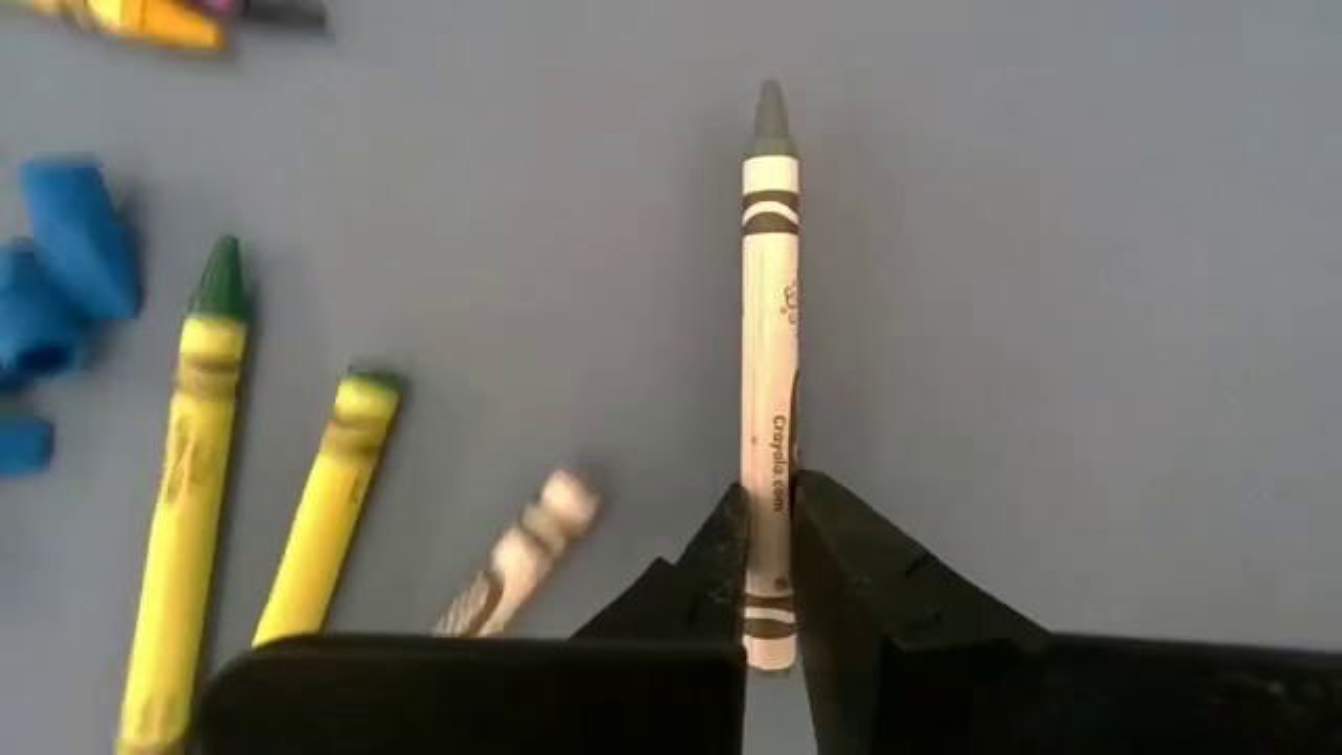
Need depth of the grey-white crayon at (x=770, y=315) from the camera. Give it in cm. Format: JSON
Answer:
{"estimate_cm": 10.0}
